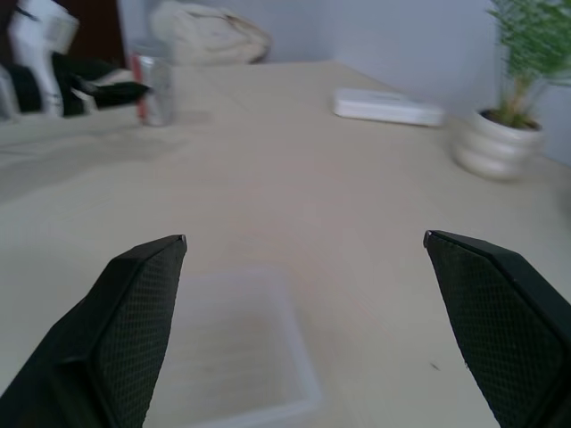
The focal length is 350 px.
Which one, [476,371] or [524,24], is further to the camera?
[524,24]

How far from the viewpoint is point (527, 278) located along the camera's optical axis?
0.067 meters

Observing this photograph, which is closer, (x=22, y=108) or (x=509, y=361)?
(x=509, y=361)

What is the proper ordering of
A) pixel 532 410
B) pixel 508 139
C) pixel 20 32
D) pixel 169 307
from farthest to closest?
pixel 508 139 > pixel 20 32 > pixel 169 307 > pixel 532 410

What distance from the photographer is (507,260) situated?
0.072 meters

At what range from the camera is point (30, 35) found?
344mm

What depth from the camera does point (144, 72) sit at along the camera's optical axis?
46.5cm

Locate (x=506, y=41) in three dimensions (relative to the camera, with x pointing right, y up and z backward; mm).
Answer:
(297, 224, -451)

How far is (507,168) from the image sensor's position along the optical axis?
484 millimetres

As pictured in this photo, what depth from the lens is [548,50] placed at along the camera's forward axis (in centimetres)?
41.7

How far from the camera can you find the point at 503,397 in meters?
0.068

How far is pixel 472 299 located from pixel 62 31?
0.428 metres

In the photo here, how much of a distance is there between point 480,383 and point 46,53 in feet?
1.428

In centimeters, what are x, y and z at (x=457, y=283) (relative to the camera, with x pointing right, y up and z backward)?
(4.4, -1.7, -8.5)

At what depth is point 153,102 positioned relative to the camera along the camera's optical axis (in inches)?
19.59

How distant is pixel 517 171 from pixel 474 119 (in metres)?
0.094

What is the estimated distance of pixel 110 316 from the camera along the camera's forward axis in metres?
0.060

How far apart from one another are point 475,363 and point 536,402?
17mm

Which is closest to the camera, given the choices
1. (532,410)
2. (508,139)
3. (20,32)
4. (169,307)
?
(532,410)

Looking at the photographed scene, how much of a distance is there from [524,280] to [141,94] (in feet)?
1.533

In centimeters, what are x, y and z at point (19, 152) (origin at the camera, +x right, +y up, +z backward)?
(-31.0, 7.5, -42.5)

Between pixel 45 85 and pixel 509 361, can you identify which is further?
pixel 45 85

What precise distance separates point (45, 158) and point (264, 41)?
0.913 m
